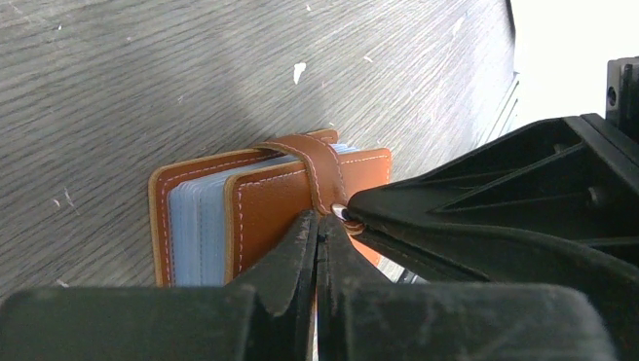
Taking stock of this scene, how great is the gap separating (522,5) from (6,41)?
0.560 meters

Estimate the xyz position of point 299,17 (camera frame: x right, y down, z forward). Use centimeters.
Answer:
(-0.8, -6.8, 17.2)

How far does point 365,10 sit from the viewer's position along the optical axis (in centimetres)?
21.8

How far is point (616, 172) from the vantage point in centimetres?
9.9

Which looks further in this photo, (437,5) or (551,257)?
(437,5)

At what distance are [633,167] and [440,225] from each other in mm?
48

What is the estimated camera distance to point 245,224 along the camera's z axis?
0.119 meters

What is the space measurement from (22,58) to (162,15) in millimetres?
40

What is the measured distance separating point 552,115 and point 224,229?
68.8 cm

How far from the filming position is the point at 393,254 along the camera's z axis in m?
0.141

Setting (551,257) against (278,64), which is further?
(278,64)

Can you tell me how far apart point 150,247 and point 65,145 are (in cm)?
4.1

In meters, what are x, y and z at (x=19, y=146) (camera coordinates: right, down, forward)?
(-0.068, -0.008, 0.095)

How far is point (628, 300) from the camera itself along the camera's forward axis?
7.2 cm

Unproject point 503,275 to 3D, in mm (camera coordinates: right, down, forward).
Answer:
(45, 24, 104)

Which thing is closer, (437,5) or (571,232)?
(571,232)

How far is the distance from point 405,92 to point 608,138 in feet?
0.568

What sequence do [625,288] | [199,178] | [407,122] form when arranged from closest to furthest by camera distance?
1. [625,288]
2. [199,178]
3. [407,122]

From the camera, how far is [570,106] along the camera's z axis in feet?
2.109

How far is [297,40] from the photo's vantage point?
0.570ft

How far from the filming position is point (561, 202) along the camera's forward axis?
11.9cm

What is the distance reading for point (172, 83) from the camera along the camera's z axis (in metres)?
0.126

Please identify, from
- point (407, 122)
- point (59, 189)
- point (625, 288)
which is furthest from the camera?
point (407, 122)
